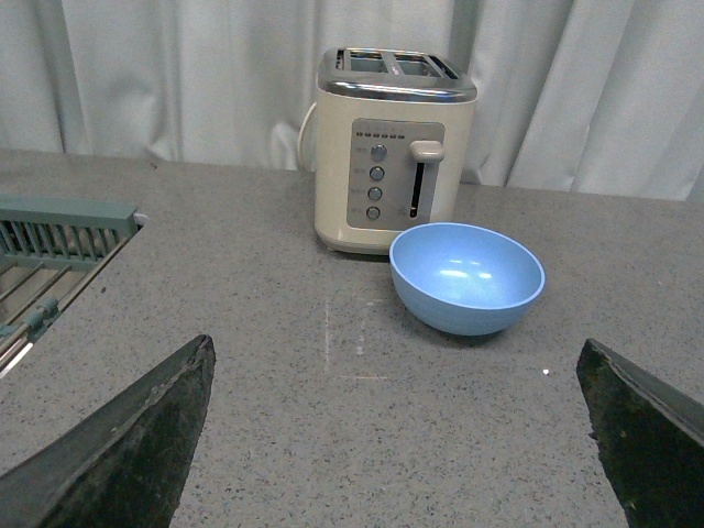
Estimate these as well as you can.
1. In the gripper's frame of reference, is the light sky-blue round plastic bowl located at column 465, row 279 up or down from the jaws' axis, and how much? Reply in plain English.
You'd move 16.5cm down.
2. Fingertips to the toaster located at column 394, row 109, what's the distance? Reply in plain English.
It's 33.5cm.
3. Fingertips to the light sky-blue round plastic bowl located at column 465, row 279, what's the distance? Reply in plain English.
It's 36.1cm.
